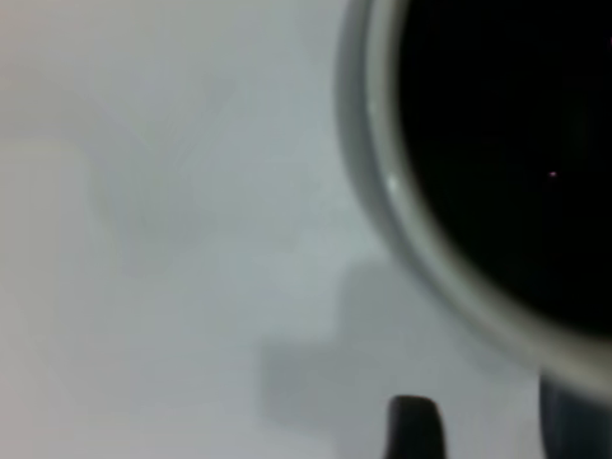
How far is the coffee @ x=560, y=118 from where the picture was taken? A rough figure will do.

Somewhere near 19 cm.

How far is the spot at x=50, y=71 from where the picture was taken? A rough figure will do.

Somewhere near 21 cm.

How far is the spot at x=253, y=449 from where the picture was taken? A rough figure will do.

Somewhere near 22 cm.

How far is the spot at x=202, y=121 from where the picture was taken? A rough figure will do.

Somewhere near 21 cm.

